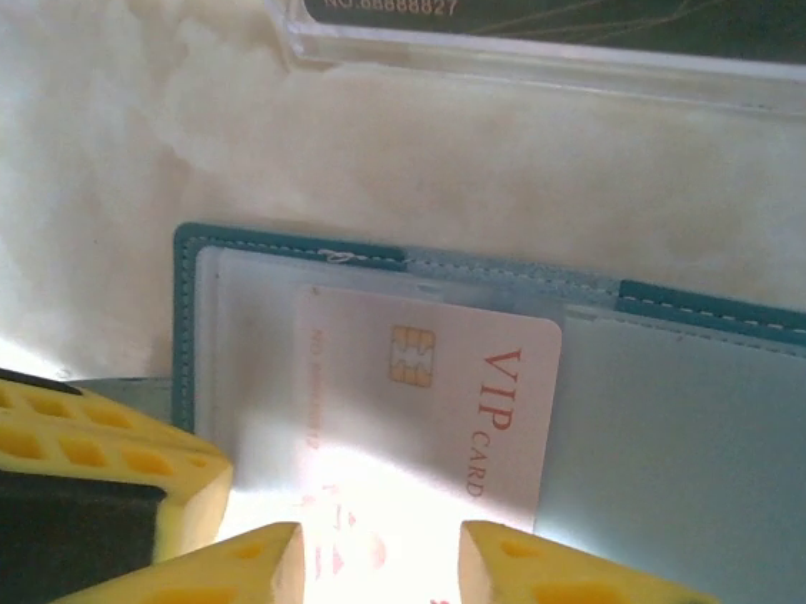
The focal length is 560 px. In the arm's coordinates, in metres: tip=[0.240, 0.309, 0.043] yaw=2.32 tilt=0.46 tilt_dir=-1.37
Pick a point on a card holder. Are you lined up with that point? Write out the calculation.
Card holder: pixel (722, 430)
Spot straight below the gripper: (428, 483)
Offset right in the image ≈ 0.053 m
Offset up in the image ≈ 0.016 m
Image right, in the arm's axes = (cos(yaw), sin(yaw)) = (cos(2.32), sin(2.32)) = (-0.681, 0.732)
Image up, in the arm's axes = (-sin(yaw), cos(yaw)) = (-0.732, -0.681)
Move = offset right × image right + offset up × image up = 0.053 × (-0.681, 0.732) + 0.016 × (-0.732, -0.681) = (-0.048, 0.028) m
New position = tip + move = (0.240, 0.309) + (-0.048, 0.028) = (0.192, 0.337) m
Distance to move = √((-0.048)² + 0.028²) = 0.056 m
Lined up (within 0.02 m)? 0.056 ≥ 0.02, so no
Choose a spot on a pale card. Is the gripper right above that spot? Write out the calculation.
Pale card: pixel (429, 417)
Spot straight below the gripper: (428, 483)
Offset right in the image ≈ 0.000 m
Offset up in the image ≈ 0.015 m
Image right, in the arm's axes = (cos(yaw), sin(yaw)) = (cos(2.32), sin(2.32)) = (-0.681, 0.732)
Image up, in the arm's axes = (-sin(yaw), cos(yaw)) = (-0.732, -0.681)
Move = offset right × image right + offset up × image up = 0.000 × (-0.681, 0.732) + 0.015 × (-0.732, -0.681) = (-0.011, -0.010) m
New position = tip + move = (0.240, 0.309) + (-0.011, -0.010) = (0.229, 0.299) m
Distance to move = √((-0.011)² + (-0.010)²) = 0.015 m
Lined up (within 0.02 m)? 0.015 < 0.02, so yes
